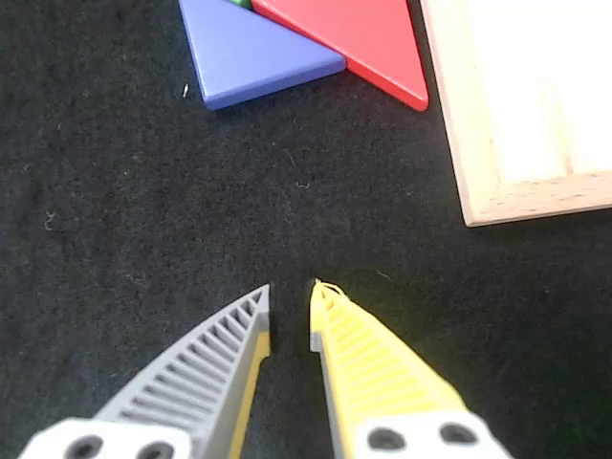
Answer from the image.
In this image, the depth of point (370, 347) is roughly 4 inches.
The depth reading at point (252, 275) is 6 inches.
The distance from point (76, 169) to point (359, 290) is 4 inches.
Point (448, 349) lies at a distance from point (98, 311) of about 4 inches.
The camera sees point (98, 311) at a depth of 6 inches.
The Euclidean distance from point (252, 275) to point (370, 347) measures 2 inches.
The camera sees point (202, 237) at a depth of 6 inches.
